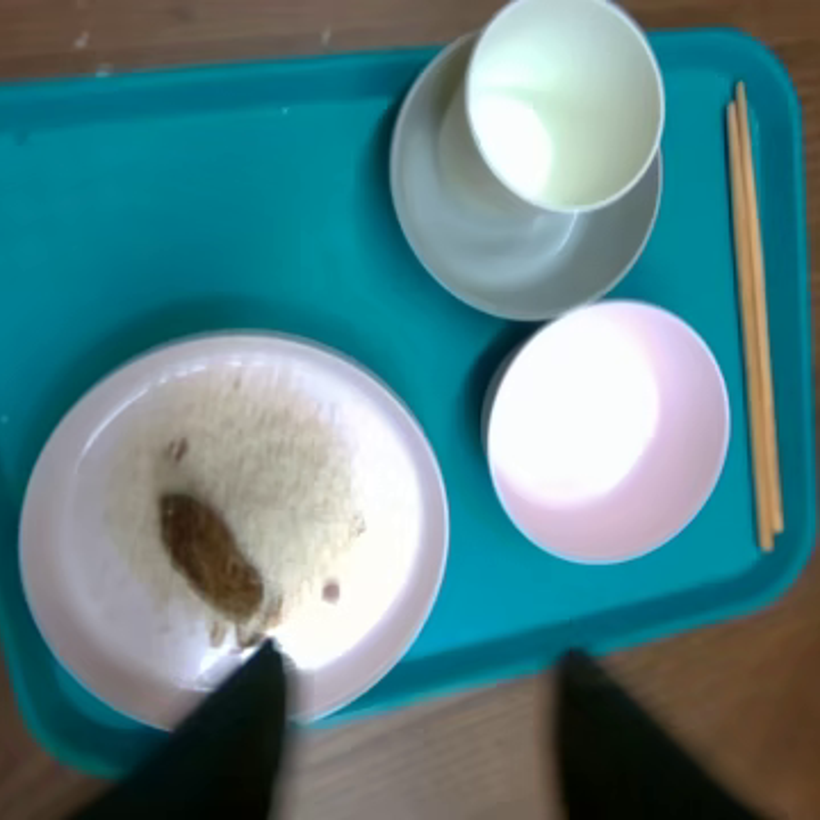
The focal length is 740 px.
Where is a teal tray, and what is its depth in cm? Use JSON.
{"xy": [137, 208], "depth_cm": 31.8}
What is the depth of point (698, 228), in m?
0.379
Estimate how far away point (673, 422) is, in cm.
36.1
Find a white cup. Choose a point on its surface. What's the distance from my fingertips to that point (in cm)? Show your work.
Where the fingertips would meet: pixel (418, 674), depth ≈ 9.5 cm
White cup: pixel (556, 110), depth ≈ 26.7 cm
Ahead = object depth - fingertip depth = 26.7 - 9.5 = 17.2 cm
Right of the fingertips ≈ 4.8 cm
Down from the fingertips ≈ -14.3 cm
Straight-line distance = sqrt(ahead^2 + right^2 + down^2) = sqrt(17.2^2 + 4.8^2 + (-14.3)^2) = 22.9 cm
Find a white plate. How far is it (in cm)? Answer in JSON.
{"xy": [128, 636], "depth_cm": 33.8}
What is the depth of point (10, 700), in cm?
34.0
